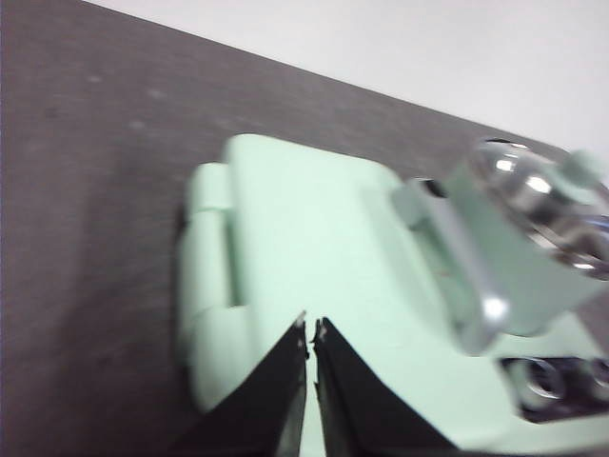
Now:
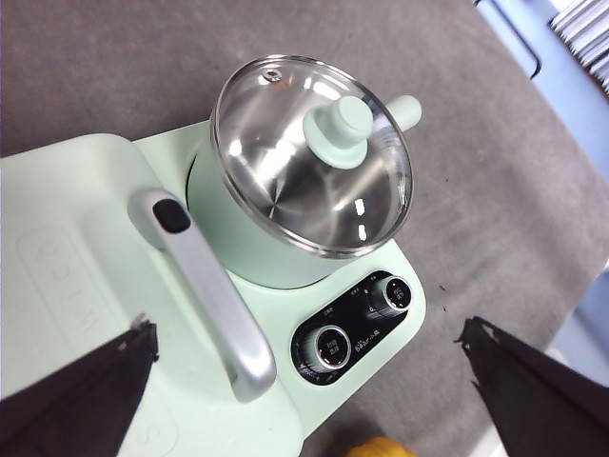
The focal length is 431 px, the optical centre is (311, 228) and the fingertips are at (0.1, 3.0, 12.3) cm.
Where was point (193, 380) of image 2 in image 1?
[423, 315]
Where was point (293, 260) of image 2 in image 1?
[530, 268]
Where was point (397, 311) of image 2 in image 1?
[602, 396]
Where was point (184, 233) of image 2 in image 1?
[445, 199]
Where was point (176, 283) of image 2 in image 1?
[419, 254]
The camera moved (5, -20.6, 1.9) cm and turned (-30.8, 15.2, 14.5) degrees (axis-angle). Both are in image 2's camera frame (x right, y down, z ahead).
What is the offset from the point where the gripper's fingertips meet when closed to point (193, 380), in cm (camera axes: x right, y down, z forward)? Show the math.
Same point in image 1: (423, 315)
Lens distortion: small
Without the rotation = (423, 315) rotated by (30.8, -15.2, -14.5) degrees = (295, 61)
Disparity in y = 61 - 380 = -319 px
Pixels from centre = 61 - 228 = -167 px
Depth = (focal length * move down - pixels from centre * move ahead) / disparity = (431 * (-20.6) - (-167) * 1.9) / (-319) = (-8878.6 - (-317.3)) / (-319) = -8561.3 / (-319) = 26.8 cm
Right of the camera = (x - centre x) * depth / focal length = (193 - 311) * 26.8 / 431 = -7.3 cm
Down from the camera = (y - centre y) * depth / focal length = (380 - 228) * 26.8 / 431 = 9.5 cm
Offset = (right, down, depth) - fingertips = (-7.3, 9.5, 26.8) - (0.1, 3.0, 12.3) = (-7.4, 6.5, 14.5) cm
Between the fingers? no
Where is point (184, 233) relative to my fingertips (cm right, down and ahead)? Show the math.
Same point in image 1: (445, 199)
Lens distortion: small
Without the rotation = (445, 199) rotated by (30.8, -15.2, -14.5) degrees = (294, -87)
Disparity in y = -87 - 233 = -320 px
Pixels from centre = -87 - 228 = -315 px
Depth = (focal length * move down - pixels from centre * move ahead) / disparity = (431 * (-20.6) - (-315) * 1.9) / (-320) = (-8878.6 - (-598.5)) / (-320) = -8280.1 / (-320) = 25.9 cm
Right of the camera = (x - centre x) * depth / focal length = (184 - 311) * 25.9 / 431 = -7.6 cm
Down from the camera = (y - centre y) * depth / focal length = (233 - 228) * 25.9 / 431 = 0.3 cm
Offset = (right, down, depth) - fingertips = (-7.6, 0.3, 25.9) - (0.1, 3.0, 12.3) = (-7.7, -2.7, 13.6) cm
Between the fingers? no
